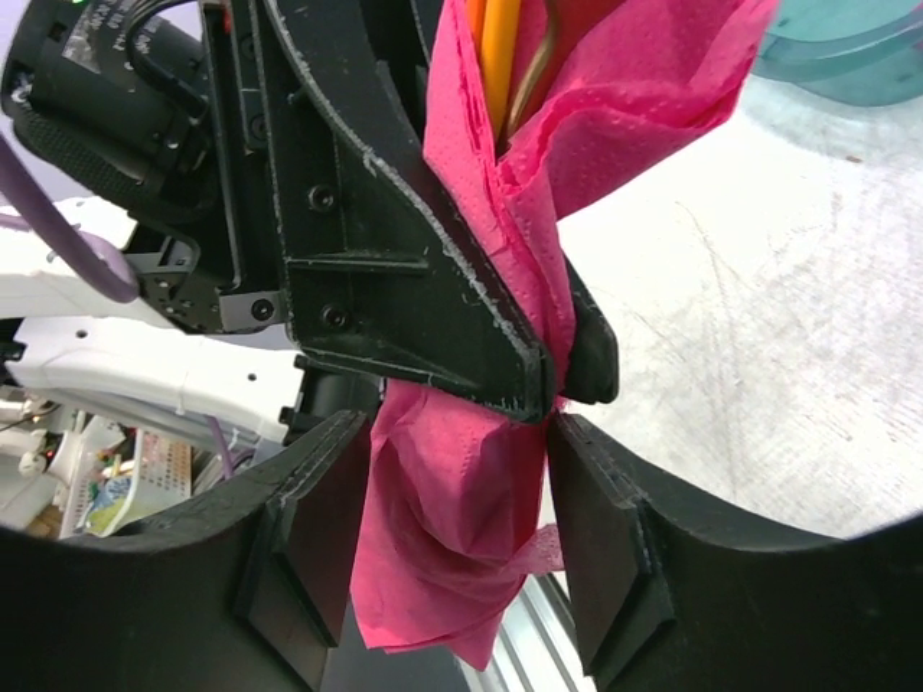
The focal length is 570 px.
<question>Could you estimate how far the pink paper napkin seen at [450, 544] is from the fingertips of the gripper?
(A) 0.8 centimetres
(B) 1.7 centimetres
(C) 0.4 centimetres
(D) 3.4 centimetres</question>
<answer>D</answer>
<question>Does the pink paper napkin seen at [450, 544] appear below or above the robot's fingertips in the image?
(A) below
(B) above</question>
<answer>A</answer>
